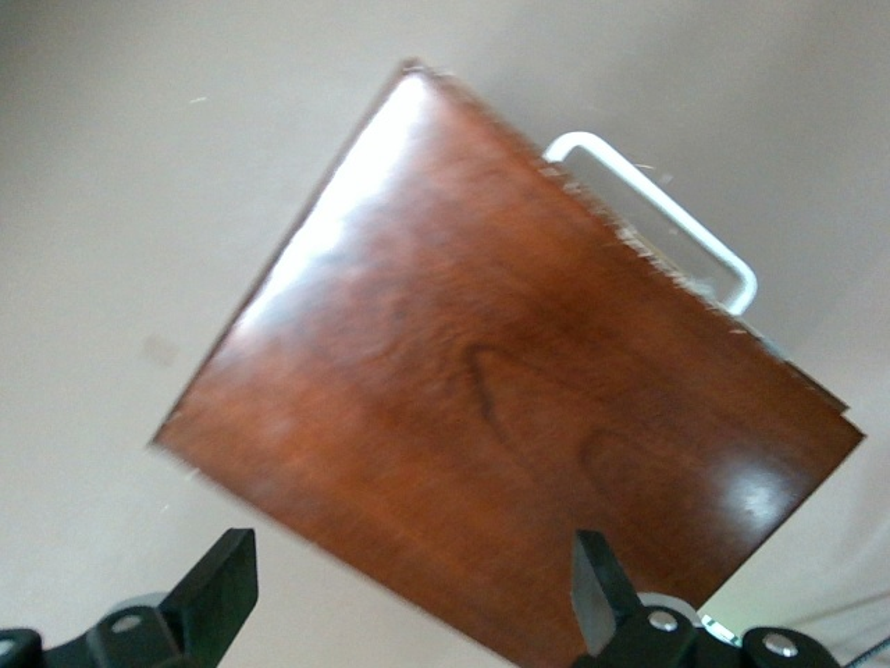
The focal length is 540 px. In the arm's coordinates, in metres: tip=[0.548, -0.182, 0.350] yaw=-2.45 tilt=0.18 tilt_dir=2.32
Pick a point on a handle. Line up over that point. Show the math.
Handle: pixel (563, 145)
Spot straight below the gripper: (427, 381)
Offset right in the image: about 0.119 m
Offset up in the image: about 0.140 m
Image right, in the arm's axes = (cos(yaw), sin(yaw)) = (cos(-2.45), sin(-2.45)) = (-0.770, -0.638)
Image up, in the arm's axes = (-sin(yaw), cos(yaw)) = (0.638, -0.770)
Move = offset right * image right + offset up * image up = 0.119 * (-0.770, -0.638) + 0.140 * (0.638, -0.770) = (-0.002, -0.184) m
Target = tip + move = (0.548, -0.182) + (-0.002, -0.184) = (0.546, -0.366) m
Distance to move = sqrt((-0.002)^2 + (-0.184)^2) = 0.184 m
Lined up before moving (within 0.02 m)? 0.184 >= 0.02, so no
